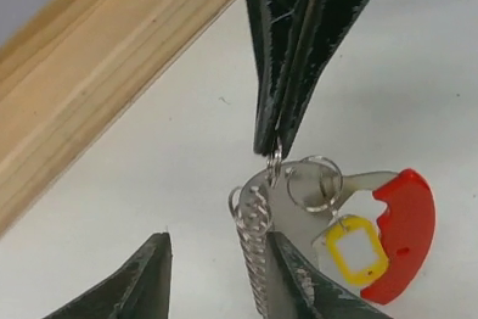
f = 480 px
> How wide do my fingers need to spread to hold the yellow-tagged key at (353, 242) in meters? Roughly is fine.
0.02 m
> Checking: how far is the yellow-tagged key at (353, 242) from my camera right now?
A: 0.37 m B: 0.20 m C: 0.11 m D: 0.68 m
B
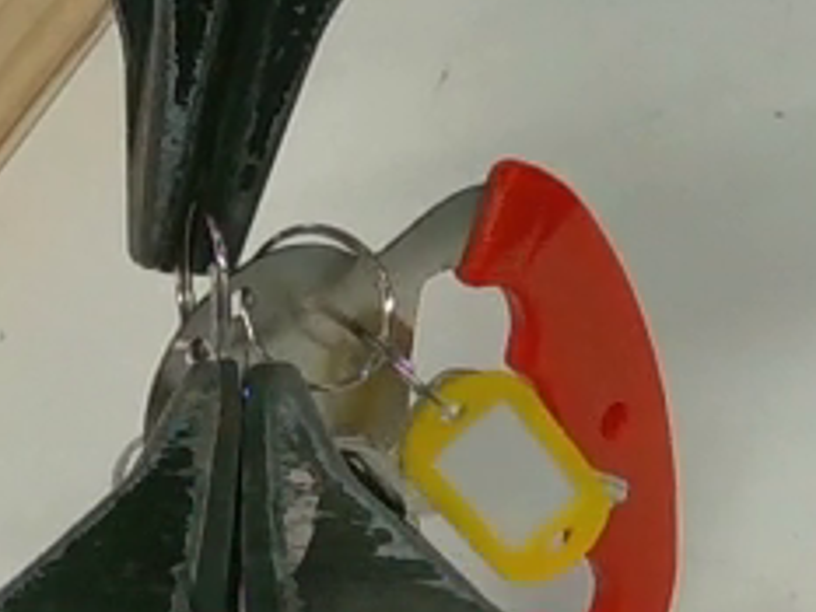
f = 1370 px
> Checking: how far is the yellow-tagged key at (460, 445) from my camera right now?
A: 0.35 m B: 0.64 m C: 0.20 m
C
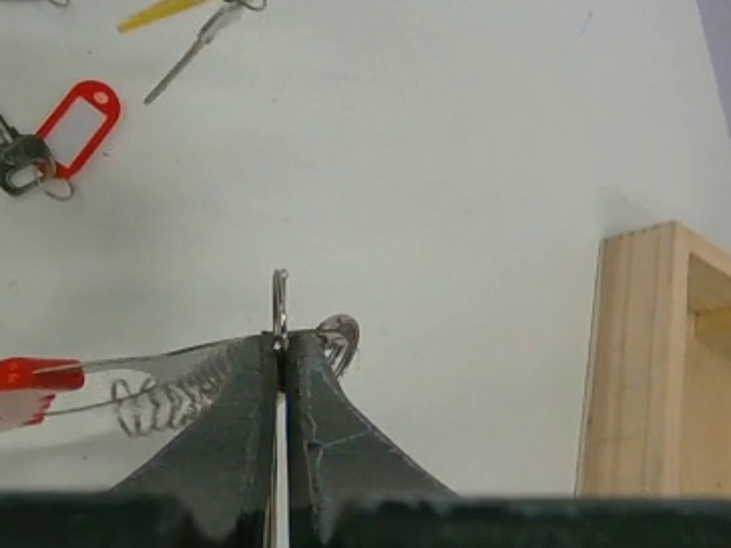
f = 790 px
> Checking: how far is the red-tagged key at (87, 113) from my camera right now?
A: 0.15 m B: 0.32 m
B
